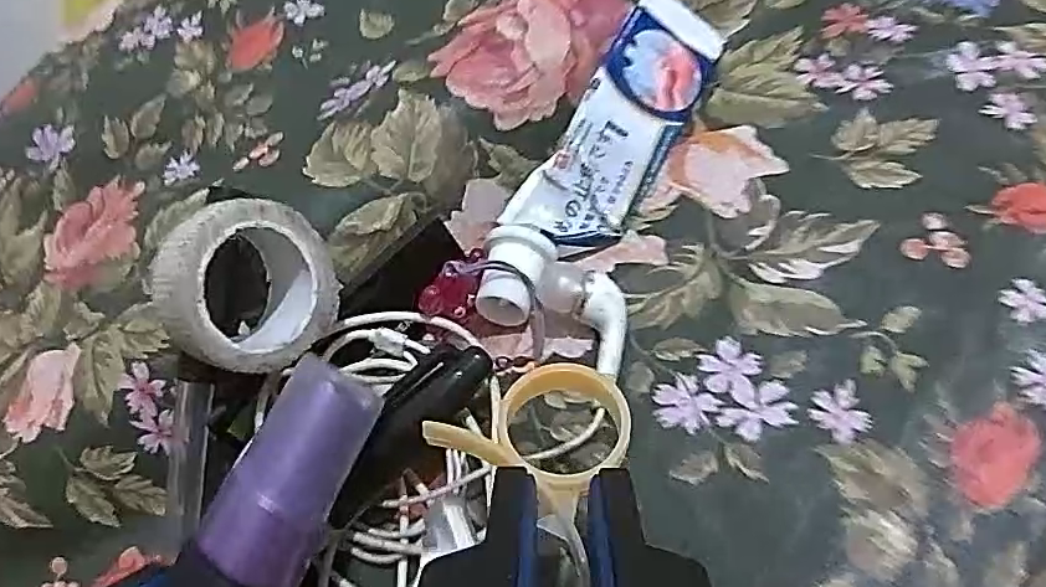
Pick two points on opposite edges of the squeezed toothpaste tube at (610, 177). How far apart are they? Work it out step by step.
Real size ≈ 2.4 cm
Edge pixels: (558, 144), (641, 197)
Apparent size = √((641 − 558)² + (197 − 144)²) = 98 px
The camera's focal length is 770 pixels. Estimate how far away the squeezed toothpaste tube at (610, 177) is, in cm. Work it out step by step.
Depth = focal length × real size / apparent size = 770 × 2.4 / 98 = 18.9 cm
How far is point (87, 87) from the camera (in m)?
0.25
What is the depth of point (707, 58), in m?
0.20
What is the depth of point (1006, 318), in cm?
14.4
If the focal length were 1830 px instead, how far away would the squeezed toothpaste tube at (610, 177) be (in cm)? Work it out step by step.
Depth = focal length × real size / apparent size = 1830 × 2.4 / 98 = 44.8 cm
